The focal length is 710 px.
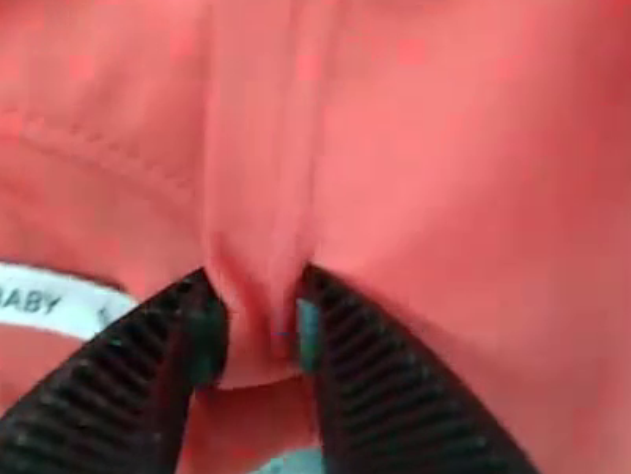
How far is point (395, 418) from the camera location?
0.313 ft

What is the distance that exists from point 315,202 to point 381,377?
31 mm

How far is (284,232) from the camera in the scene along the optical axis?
11.8 cm

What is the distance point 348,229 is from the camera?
11.8 centimetres

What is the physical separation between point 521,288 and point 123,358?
0.213ft

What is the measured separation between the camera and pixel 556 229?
0.118 metres

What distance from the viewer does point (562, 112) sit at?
0.366 ft

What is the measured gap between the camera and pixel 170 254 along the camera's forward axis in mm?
123

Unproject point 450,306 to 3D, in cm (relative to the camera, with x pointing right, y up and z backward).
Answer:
(2.2, -1.1, -12.2)

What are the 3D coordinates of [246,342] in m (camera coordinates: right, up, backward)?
(-0.012, -0.018, -0.125)

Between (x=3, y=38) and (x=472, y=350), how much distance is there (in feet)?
0.302

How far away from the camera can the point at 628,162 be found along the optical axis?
0.114 metres

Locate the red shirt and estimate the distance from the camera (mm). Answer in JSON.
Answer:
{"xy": [397, 16], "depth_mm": 108}

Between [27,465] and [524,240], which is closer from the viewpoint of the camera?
[27,465]

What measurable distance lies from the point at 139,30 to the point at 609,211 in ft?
0.259

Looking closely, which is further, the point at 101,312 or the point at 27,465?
the point at 101,312

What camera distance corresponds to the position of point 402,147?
4.47 inches
